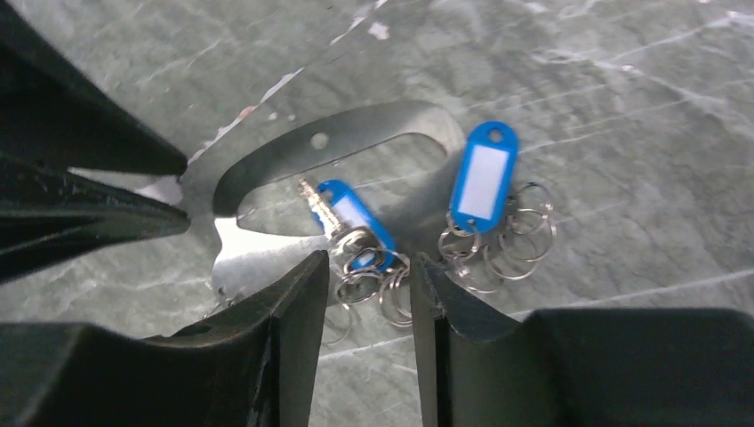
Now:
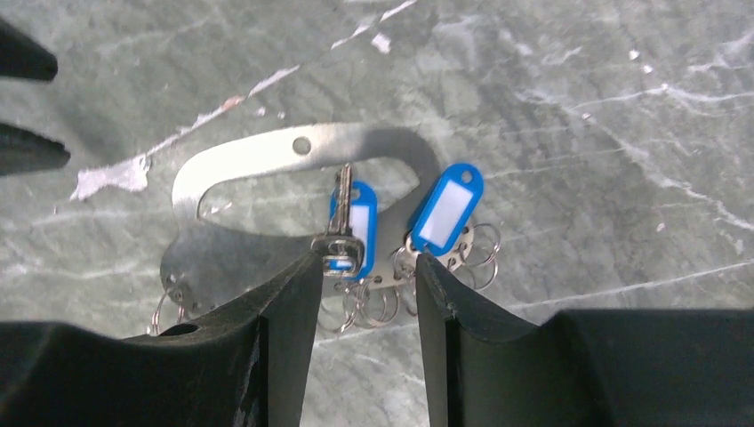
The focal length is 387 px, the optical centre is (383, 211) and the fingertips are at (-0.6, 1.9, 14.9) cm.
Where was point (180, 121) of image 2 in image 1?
[204, 136]
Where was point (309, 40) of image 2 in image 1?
[310, 41]
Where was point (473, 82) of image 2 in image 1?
[482, 52]
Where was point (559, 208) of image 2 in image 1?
[613, 181]
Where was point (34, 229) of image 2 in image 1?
[100, 247]
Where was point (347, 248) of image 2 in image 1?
[365, 242]
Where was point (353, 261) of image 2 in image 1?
[376, 255]
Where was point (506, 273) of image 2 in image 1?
[557, 264]
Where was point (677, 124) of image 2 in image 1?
out of view
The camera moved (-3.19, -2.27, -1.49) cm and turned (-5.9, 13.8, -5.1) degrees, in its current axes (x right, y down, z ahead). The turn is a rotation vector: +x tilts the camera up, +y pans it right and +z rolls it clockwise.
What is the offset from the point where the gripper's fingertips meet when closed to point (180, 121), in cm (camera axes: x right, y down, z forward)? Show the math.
In image 1: (204, 136)
Lens distortion: small
Without the rotation = (204, 136) rotated by (5.9, -13.8, 5.1) degrees = (77, 54)
Shift in x = 77 − 180 = -103 px
Pixels from centre = 77 − 383 = -306 px
Depth = (focal length × move right − pixels from centre × move ahead) / shift = (387 × (-3.19) − (-306) × (-1.49)) / (-103) = (-1234.53 − 455.94) / (-103) = -1690.47 / (-103) = 16.4 cm
Right of the camera = (x − centre x) × depth / focal length = (180 − 383) × 16.4 / 387 = -8.6 cm
Down from the camera = (y − centre y) × depth / focal length = (121 − 211) × 16.4 / 387 = -3.8 cm
Offset = (right, down, depth) − fingertips = (-8.6, -3.8, 16.4) − (-0.6, 1.9, 14.9) = (-8.0, -5.7, 1.5) cm
If I closed now, would that point be between the fingertips? no
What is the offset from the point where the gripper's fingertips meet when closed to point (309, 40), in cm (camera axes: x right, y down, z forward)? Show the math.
In image 1: (310, 41)
Lens distortion: small
Without the rotation = (310, 41) rotated by (5.9, -13.8, 5.1) degrees = (220, -36)
Shift in x = 220 − 309 = -89 px
Pixels from centre = 220 − 383 = -163 px
Depth = (focal length × move right − pixels from centre × move ahead) / shift = (387 × (-3.19) − (-163) × (-1.49)) / (-89) = (-1234.53 − 242.87) / (-89) = -1477.4 / (-89) = 16.6 cm
Right of the camera = (x − centre x) × depth / focal length = (309 − 383) × 16.6 / 387 = -3.2 cm
Down from the camera = (y − centre y) × depth / focal length = (40 − 211) × 16.6 / 387 = -7.3 cm
Offset = (right, down, depth) − fingertips = (-3.2, -7.3, 16.6) − (-0.6, 1.9, 14.9) = (-2.6, -9.2, 1.7) cm
If I closed now, would that point be between the fingertips? no
